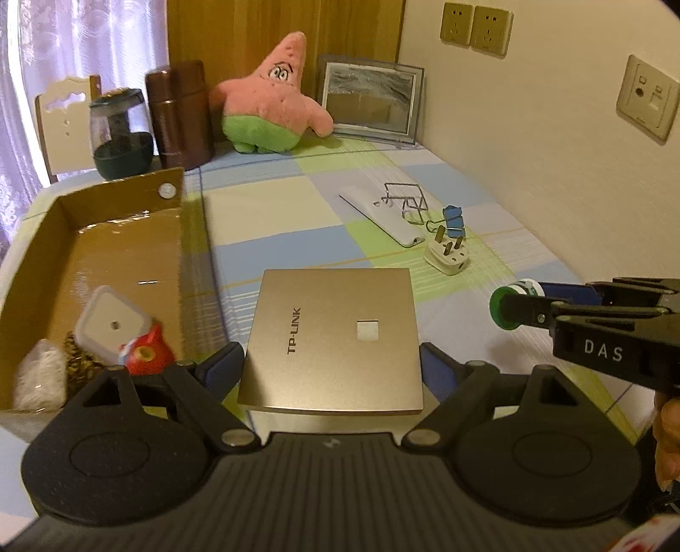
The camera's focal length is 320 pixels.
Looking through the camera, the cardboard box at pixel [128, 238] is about 365 millimeters away.
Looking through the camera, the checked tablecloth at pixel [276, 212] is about 427 millimeters away.
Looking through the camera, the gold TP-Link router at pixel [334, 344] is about 151 millimeters away.
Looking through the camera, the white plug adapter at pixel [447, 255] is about 355 millimeters away.
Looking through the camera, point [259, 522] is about 38 millimeters away.
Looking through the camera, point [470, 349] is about 285 millimeters away.
